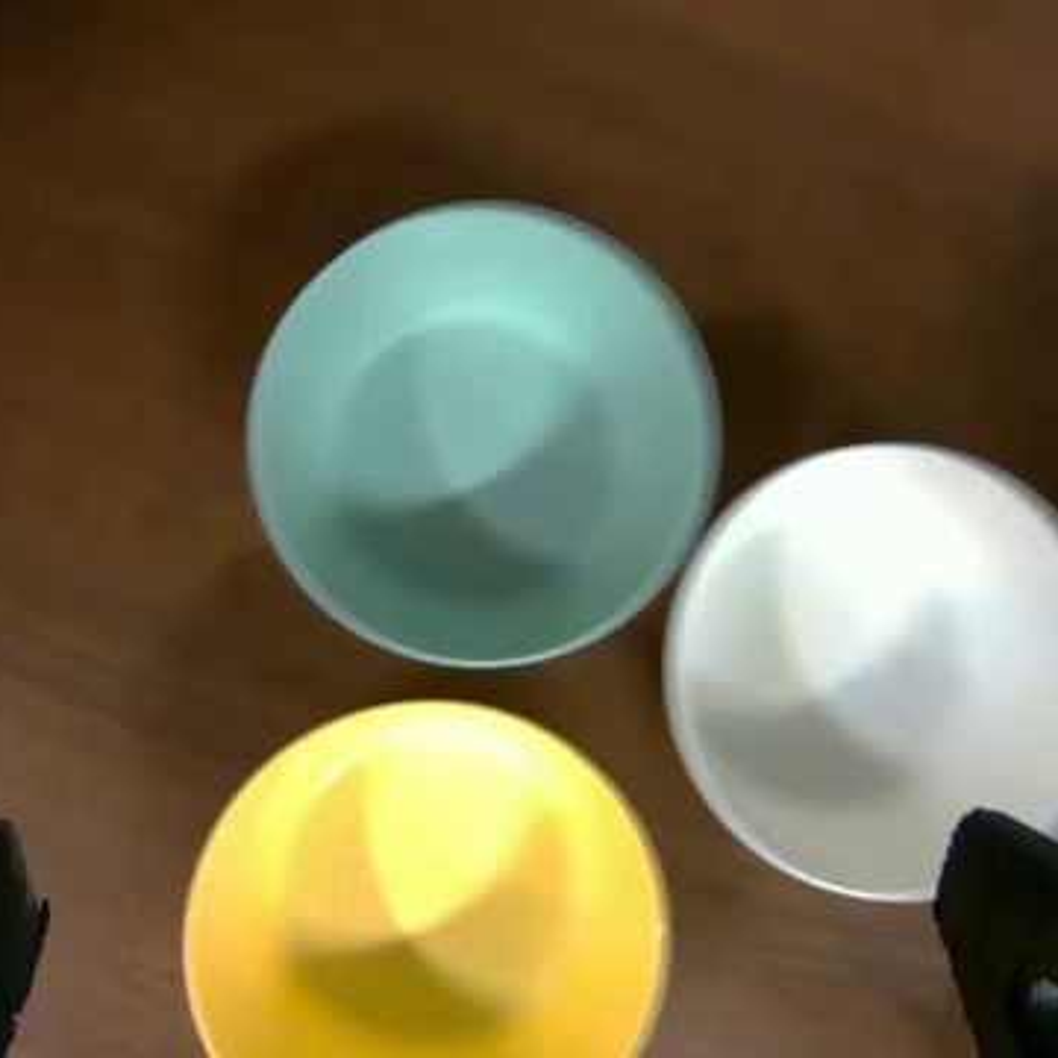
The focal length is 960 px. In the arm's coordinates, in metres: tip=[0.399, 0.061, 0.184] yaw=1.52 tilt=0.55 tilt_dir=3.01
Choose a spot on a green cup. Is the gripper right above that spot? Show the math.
Green cup: pixel (486, 398)
Spot straight below the gripper: (462, 716)
Error right in the image ≈ 0.006 m
Error up in the image ≈ 0.092 m
Image right, in the arm's axes = (cos(yaw), sin(yaw)) = (cos(1.52), sin(1.52)) = (0.051, 0.999)
Image up, in the arm's axes = (-sin(yaw), cos(yaw)) = (-0.999, 0.051)
Move = error right × image right + error up × image up = 0.006 × (0.051, 0.999) + 0.092 × (-0.999, 0.051) = (-0.092, 0.011) m
Goal = tip + move = (0.399, 0.061) + (-0.092, 0.011) = (0.307, 0.072) m
Distance to move = √((-0.092)² + 0.011²) = 0.093 m
Lined up (within 0.02 m)? 0.093 ≥ 0.02, so no
